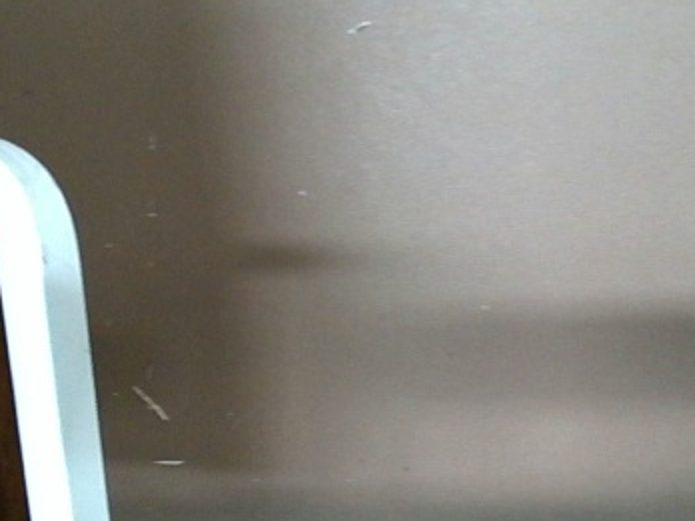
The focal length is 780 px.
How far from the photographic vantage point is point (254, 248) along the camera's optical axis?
26.7 cm

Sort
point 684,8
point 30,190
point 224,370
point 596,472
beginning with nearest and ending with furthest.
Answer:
point 30,190, point 684,8, point 596,472, point 224,370

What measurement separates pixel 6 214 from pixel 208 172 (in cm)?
15.7

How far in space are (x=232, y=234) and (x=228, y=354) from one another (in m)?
0.042

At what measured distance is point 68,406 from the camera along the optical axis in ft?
0.377

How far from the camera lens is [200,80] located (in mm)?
264

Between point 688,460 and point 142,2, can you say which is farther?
point 142,2

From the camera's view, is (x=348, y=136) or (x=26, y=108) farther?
(x=26, y=108)

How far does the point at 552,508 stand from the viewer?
0.256 meters

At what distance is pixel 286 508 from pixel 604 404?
0.118m

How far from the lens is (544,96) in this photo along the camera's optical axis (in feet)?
0.790

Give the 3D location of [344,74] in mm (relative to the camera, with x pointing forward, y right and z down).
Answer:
(253, -1, -59)

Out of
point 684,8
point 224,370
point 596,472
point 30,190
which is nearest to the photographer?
point 30,190

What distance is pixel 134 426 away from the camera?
0.285 metres

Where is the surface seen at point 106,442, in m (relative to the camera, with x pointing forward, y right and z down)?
(0.288, -0.090, 0.068)

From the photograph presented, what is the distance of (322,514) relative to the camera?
10.77 inches

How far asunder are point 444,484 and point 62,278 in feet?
0.596

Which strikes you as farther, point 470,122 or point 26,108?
point 26,108

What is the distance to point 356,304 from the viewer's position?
0.262 m

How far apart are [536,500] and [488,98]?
13.4 cm

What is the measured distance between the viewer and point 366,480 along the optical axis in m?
0.268

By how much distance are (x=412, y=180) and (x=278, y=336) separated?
0.071 metres

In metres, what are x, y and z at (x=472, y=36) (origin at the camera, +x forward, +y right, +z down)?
(0.243, 0.039, -0.069)
